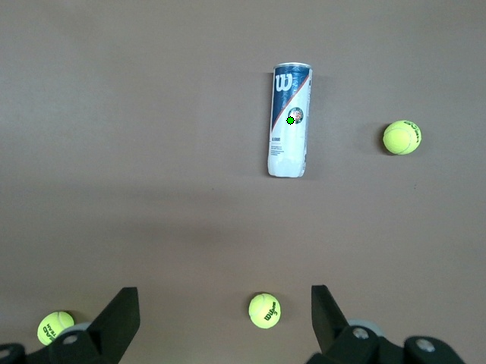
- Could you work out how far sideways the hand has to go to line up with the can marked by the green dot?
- 10 centimeters right
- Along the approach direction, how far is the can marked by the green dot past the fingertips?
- About 39 centimeters
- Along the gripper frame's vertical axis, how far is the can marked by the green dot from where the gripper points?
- 13 centimeters up
